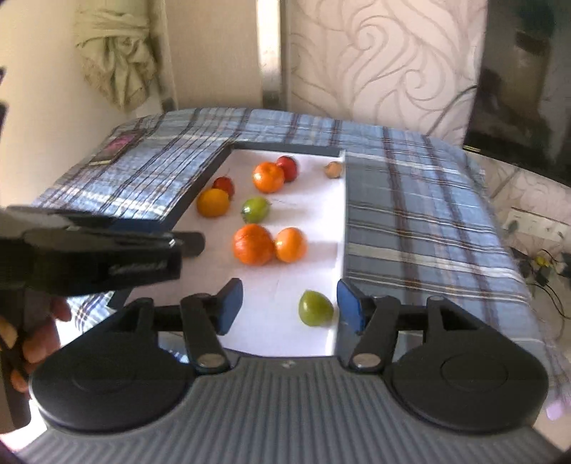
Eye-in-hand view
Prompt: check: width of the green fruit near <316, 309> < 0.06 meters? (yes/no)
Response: yes

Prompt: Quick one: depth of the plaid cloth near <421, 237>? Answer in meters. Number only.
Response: 0.281

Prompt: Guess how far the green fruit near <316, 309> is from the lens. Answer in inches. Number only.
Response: 7.2

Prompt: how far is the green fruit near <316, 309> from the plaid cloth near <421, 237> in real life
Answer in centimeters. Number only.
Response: 17.1

